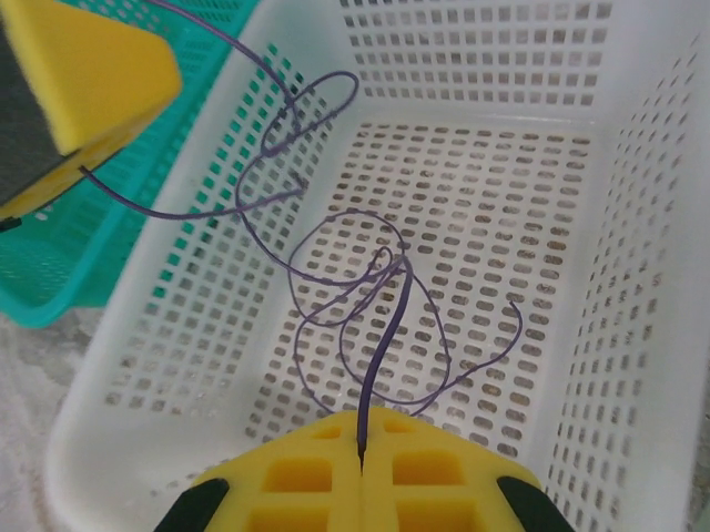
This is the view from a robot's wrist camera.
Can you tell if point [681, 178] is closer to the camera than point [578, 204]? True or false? True.
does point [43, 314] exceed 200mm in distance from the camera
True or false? True.
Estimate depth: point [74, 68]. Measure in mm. 97mm.
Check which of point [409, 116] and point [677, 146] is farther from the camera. Point [409, 116].
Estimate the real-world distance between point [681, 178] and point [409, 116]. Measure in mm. 204mm.
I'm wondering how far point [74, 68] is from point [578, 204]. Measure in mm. 264mm.
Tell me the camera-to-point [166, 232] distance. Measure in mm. 250mm.
